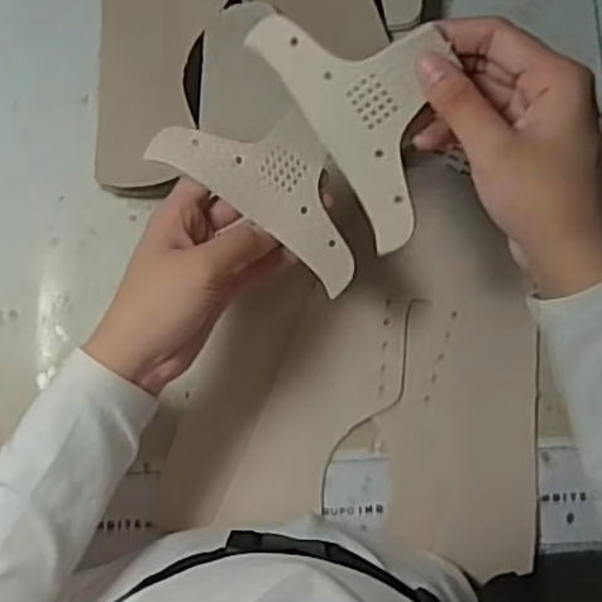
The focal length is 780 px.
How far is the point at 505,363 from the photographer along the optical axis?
51.0cm

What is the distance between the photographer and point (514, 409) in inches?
20.00

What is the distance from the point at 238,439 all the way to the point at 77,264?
155 mm

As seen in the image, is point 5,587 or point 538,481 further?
point 538,481

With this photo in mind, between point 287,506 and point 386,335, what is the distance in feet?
0.413

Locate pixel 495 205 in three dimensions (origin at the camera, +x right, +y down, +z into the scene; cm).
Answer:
(8.3, -4.1, 33.9)

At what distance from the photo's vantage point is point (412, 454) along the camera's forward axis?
503mm

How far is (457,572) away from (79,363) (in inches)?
10.02

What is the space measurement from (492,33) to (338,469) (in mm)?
280

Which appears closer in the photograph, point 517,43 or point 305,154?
point 517,43

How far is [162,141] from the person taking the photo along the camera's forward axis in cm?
40.4

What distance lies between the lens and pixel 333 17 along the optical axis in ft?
1.613

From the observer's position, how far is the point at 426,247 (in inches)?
20.42

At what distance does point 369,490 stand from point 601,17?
35.9 cm

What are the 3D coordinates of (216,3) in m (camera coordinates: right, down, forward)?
(-0.053, -0.187, 0.492)

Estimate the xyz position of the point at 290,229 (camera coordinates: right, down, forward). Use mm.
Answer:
(-6, -38, 417)

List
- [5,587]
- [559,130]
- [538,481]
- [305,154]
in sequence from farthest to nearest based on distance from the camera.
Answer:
[538,481], [305,154], [5,587], [559,130]

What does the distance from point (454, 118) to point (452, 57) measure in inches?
1.21

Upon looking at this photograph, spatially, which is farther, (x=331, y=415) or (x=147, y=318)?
(x=331, y=415)

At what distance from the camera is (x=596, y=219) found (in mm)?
329

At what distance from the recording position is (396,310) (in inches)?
20.27

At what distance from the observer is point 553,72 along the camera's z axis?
332mm

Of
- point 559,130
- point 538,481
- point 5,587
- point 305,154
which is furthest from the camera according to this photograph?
point 538,481
